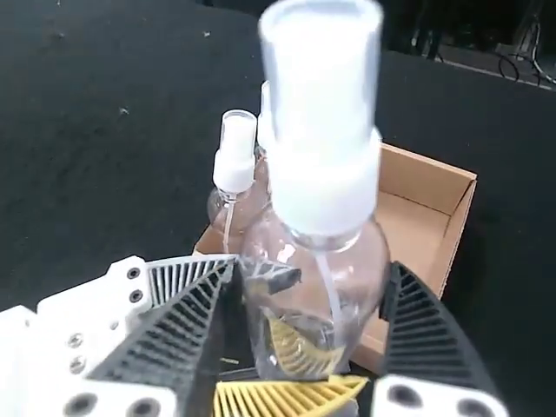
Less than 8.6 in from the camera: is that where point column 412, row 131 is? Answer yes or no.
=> no
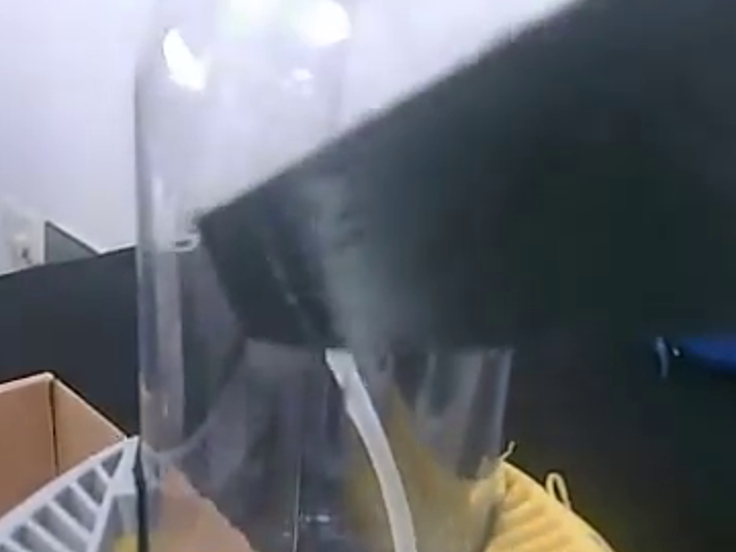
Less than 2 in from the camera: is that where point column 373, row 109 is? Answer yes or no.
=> no
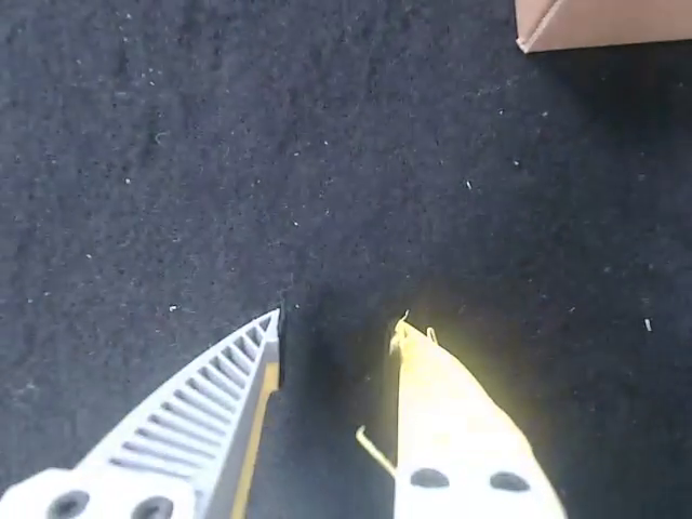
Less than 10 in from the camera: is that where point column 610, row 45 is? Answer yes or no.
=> yes
